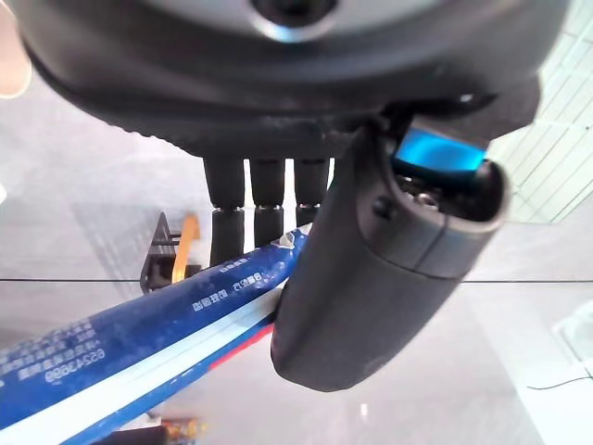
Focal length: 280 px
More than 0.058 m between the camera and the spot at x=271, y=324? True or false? true
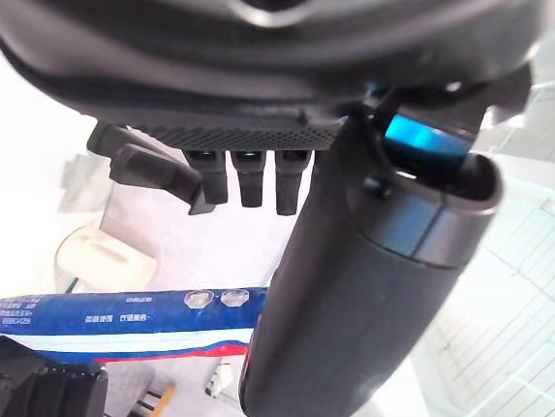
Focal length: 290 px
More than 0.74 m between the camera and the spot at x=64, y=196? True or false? false
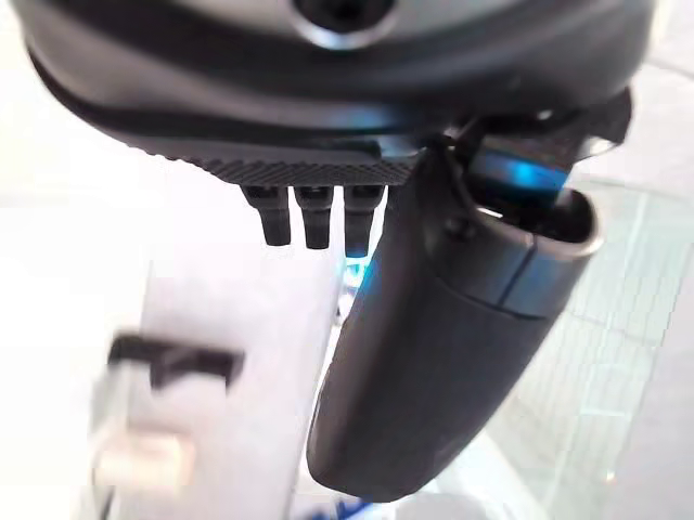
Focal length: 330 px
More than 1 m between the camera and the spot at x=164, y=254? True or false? false
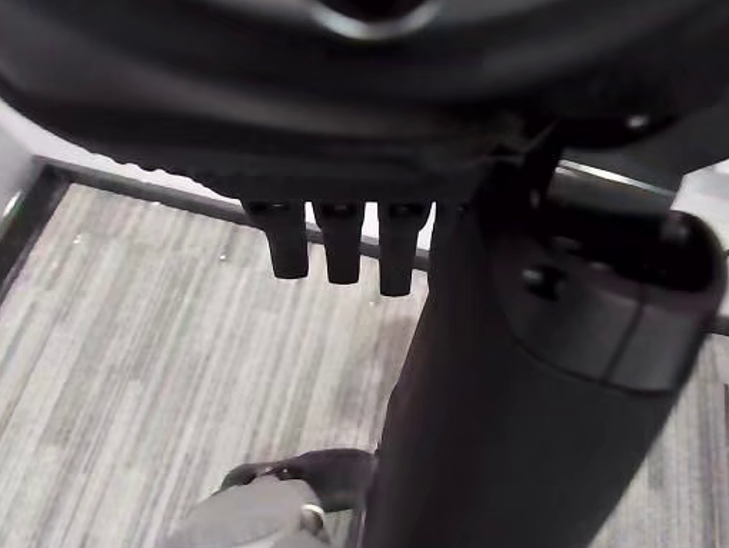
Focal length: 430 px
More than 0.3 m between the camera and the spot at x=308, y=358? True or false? true
